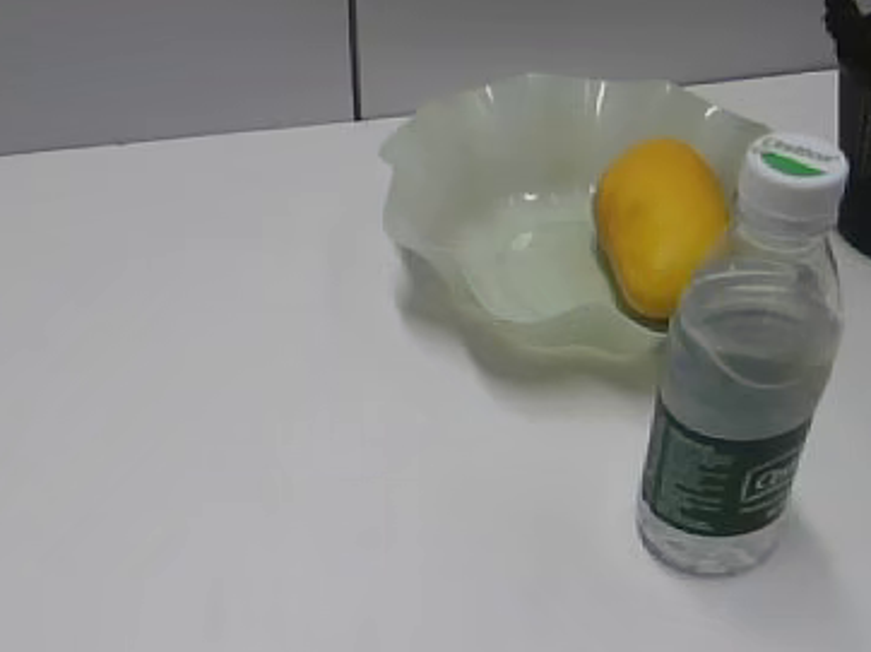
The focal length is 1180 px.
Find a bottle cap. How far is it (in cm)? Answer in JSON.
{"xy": [795, 172], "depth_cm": 35.5}
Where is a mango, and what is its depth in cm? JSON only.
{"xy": [662, 208], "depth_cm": 55.4}
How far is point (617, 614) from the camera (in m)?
0.449
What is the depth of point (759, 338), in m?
0.383
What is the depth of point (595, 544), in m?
0.473
